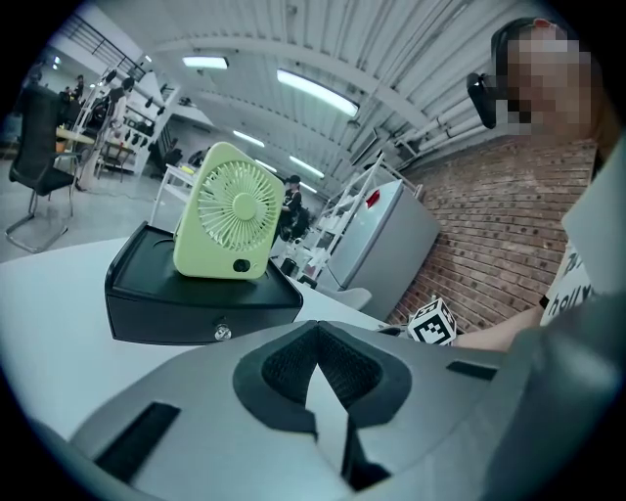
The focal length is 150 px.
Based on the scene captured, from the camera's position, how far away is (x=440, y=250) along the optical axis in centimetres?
98.7

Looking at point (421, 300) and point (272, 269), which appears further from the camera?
point (421, 300)

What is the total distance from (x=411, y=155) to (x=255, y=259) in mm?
2457

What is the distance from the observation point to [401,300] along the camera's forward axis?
3.704ft

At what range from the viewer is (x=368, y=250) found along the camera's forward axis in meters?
0.962

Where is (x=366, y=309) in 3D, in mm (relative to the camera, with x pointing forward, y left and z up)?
(1039, -387, -466)

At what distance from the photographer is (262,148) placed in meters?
4.037

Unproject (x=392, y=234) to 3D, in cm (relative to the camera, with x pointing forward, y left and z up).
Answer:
(95.4, -53.8, 9.8)

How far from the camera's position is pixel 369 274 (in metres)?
0.991

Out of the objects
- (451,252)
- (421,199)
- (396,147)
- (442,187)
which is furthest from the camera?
(396,147)

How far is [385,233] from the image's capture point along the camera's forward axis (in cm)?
94.9

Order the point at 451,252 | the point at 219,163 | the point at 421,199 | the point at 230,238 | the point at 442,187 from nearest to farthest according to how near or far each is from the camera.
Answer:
the point at 219,163
the point at 230,238
the point at 451,252
the point at 442,187
the point at 421,199

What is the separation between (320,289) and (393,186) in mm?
889

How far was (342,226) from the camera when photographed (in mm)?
1470

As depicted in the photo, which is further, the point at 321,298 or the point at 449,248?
the point at 449,248

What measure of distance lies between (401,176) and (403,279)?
115.9cm

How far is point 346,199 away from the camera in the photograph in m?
2.096

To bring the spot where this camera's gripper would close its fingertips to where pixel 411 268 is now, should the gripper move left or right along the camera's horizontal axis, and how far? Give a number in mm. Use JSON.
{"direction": "right", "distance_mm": 738}

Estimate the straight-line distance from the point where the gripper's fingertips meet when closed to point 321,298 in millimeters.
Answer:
384

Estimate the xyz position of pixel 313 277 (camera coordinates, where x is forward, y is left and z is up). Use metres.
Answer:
(1.497, 0.018, -0.299)

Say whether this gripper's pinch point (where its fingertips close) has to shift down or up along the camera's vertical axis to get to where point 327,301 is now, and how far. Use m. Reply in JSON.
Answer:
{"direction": "down", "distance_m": 0.126}

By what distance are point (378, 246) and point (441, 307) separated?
791 millimetres

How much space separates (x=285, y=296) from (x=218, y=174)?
0.635 ft

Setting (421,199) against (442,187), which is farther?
(421,199)

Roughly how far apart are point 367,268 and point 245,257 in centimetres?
91.8

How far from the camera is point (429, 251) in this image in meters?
1.090

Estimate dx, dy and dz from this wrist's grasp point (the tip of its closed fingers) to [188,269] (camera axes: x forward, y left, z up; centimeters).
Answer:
(2.2, 14.7, 3.0)
